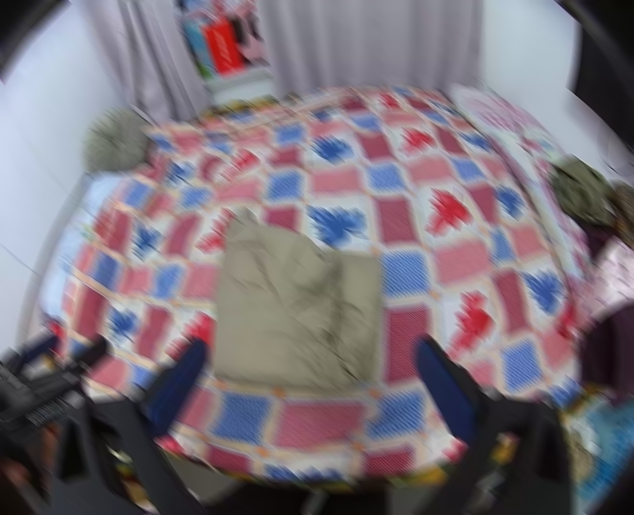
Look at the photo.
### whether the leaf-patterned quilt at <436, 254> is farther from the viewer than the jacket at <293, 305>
Yes.

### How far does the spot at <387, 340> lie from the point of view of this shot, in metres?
0.436

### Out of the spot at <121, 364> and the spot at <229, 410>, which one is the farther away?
spot at <121, 364>

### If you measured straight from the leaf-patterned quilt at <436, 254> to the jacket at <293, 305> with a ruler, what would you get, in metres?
0.346

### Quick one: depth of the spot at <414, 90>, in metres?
0.838

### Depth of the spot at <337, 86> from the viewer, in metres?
0.847

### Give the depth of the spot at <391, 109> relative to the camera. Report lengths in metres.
0.760

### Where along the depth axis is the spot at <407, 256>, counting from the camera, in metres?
0.515

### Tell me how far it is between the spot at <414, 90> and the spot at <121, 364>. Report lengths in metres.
1.535

